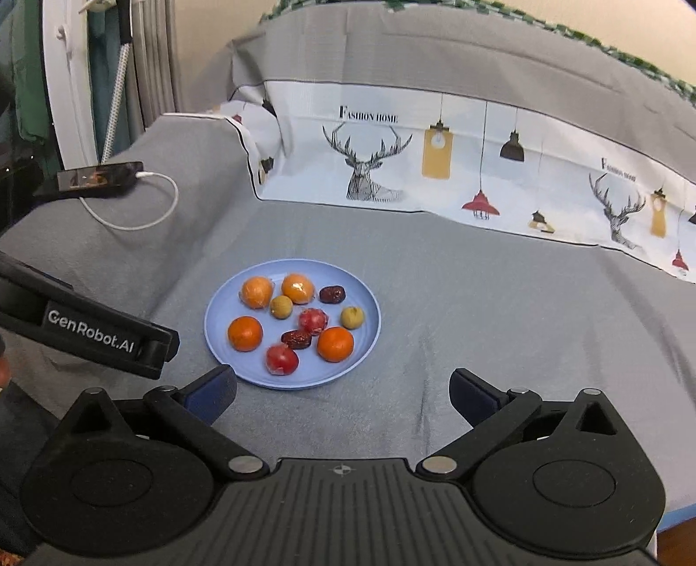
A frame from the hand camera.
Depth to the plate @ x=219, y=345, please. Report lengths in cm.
Approx. 33.7 cm.

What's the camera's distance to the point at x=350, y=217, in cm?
Approx. 58.3 cm.

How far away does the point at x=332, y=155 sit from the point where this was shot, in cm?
Approx. 67.8 cm.

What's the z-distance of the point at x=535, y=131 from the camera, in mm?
Approx. 579 mm.

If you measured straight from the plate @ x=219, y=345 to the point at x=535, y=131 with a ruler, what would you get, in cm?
Approx. 72.0 cm.

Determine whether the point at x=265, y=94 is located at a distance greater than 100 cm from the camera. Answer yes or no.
No.

